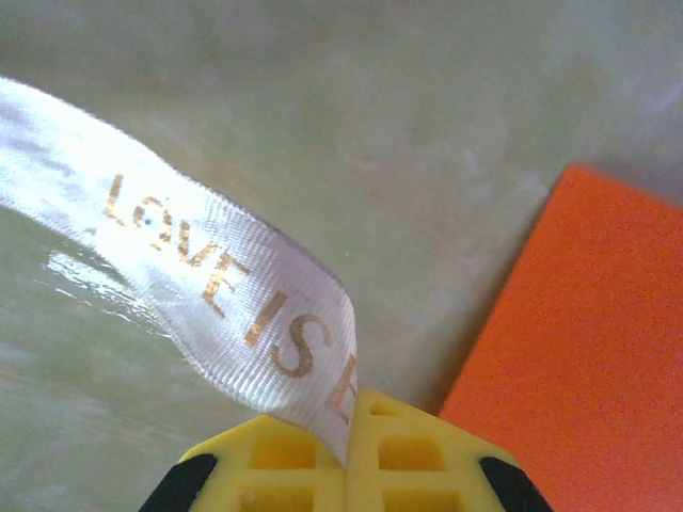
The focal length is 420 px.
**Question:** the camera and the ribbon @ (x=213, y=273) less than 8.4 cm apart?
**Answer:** Yep.

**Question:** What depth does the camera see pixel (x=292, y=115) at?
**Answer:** Around 9.2 cm.

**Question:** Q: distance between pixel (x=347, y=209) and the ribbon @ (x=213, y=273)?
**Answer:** I get 5.4 cm.

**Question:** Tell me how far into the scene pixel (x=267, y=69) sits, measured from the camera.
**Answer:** 8.6 cm, roughly.

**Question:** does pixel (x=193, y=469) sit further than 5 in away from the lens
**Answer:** Nope.

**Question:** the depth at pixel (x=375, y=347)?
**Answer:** Roughly 13.3 cm.

